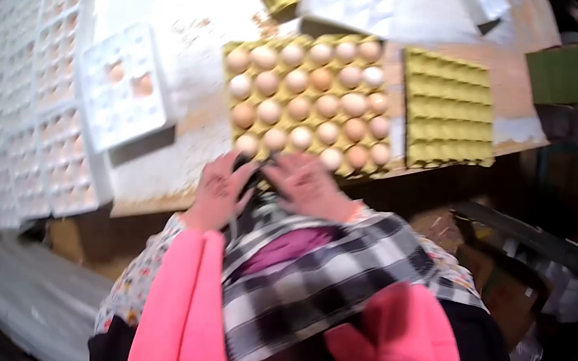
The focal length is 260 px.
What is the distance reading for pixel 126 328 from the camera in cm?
19.2

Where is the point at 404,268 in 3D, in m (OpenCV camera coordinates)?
(0.098, 0.077, 0.194)

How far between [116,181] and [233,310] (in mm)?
512

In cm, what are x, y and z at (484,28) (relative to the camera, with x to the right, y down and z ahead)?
(59.5, -45.5, 50.1)

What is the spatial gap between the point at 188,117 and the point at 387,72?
45.7cm

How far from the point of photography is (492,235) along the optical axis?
1.490 meters

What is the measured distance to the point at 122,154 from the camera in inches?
19.37

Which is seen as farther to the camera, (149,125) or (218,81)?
(218,81)

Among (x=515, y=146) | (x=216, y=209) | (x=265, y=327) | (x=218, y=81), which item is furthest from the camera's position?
(x=515, y=146)

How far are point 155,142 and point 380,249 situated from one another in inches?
19.24

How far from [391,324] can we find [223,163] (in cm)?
32.2

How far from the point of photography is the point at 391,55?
1.660 feet

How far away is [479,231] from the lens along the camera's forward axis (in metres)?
1.520

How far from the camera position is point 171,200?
52.5 cm

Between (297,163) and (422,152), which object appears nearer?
(297,163)

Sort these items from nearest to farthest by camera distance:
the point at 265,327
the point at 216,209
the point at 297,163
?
1. the point at 265,327
2. the point at 216,209
3. the point at 297,163

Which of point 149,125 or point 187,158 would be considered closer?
point 149,125

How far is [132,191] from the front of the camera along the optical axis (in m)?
0.519

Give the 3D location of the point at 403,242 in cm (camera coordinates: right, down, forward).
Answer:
(10.2, 5.7, 21.0)

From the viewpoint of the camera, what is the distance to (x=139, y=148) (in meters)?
0.493

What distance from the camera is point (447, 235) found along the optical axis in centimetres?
148.1

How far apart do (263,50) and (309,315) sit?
0.410 meters

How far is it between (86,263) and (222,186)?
67.89 inches
